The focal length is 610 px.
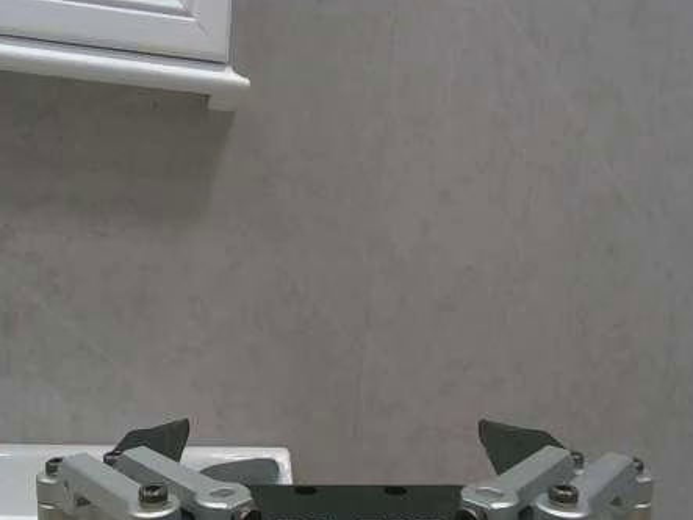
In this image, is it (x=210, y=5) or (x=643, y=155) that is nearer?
(x=210, y=5)

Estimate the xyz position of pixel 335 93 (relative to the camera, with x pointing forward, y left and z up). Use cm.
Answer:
(66.0, 1.3, 17.7)

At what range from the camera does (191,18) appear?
1.666 ft

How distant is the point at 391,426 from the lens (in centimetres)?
72.6

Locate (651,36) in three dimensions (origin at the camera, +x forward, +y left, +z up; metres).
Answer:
(0.745, -0.353, 0.258)

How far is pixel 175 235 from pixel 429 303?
0.972 ft

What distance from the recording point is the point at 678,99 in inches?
30.07

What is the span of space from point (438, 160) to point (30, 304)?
461 mm

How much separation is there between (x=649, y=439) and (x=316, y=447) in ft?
1.473

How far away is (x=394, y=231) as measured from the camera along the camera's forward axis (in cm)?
69.5

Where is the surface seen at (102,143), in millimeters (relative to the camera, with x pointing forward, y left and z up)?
(598, 243, 116)

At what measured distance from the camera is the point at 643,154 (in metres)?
0.762

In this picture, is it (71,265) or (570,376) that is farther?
(570,376)

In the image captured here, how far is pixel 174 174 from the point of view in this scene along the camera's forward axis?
0.623m

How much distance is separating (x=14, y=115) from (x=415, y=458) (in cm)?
57.9

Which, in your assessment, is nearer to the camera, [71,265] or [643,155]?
[71,265]

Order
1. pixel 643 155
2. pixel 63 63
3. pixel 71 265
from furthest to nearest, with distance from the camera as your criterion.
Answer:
pixel 643 155 > pixel 71 265 > pixel 63 63

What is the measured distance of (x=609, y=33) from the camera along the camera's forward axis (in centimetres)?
73.2

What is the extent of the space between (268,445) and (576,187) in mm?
472

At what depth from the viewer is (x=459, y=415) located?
2.449 ft

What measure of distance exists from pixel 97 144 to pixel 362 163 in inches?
10.82

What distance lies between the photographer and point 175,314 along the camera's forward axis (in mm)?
642

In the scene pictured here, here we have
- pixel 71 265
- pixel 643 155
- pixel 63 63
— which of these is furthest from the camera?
pixel 643 155
